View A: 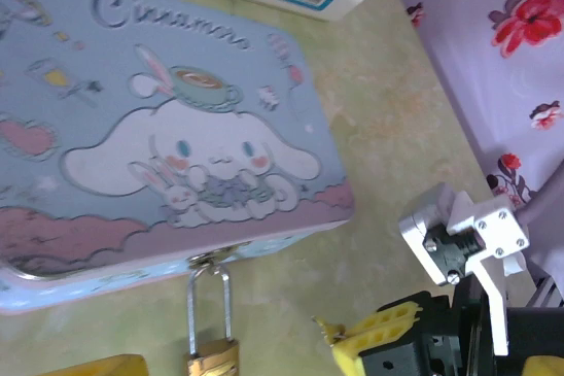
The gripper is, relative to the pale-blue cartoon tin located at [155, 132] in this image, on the right.
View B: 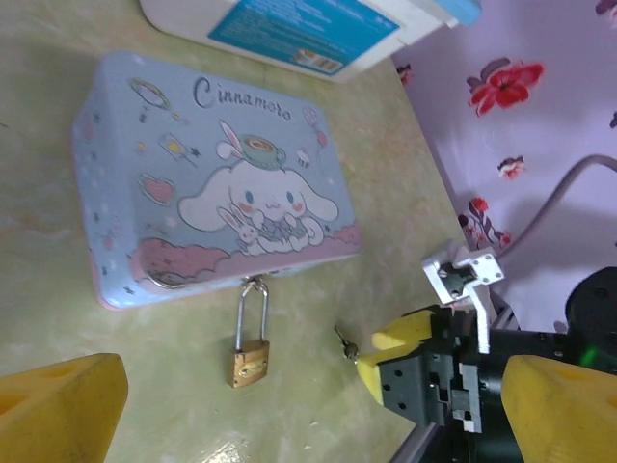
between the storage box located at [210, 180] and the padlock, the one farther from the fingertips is the padlock.
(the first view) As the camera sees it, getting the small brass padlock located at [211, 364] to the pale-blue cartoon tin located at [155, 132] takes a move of 1.3 cm to the left, 11.1 cm up and 3.7 cm back.
